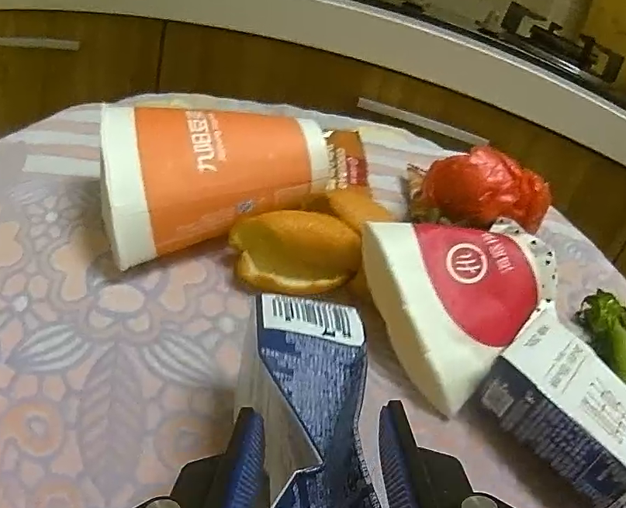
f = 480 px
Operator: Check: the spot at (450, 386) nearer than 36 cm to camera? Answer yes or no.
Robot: yes
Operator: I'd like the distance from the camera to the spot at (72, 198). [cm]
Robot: 25.8 cm
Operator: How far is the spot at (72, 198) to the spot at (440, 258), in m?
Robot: 0.210 m
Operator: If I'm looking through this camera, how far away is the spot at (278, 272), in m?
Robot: 0.235 m
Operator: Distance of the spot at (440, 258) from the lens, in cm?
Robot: 21.9 cm
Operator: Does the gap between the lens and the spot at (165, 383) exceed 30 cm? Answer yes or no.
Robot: no
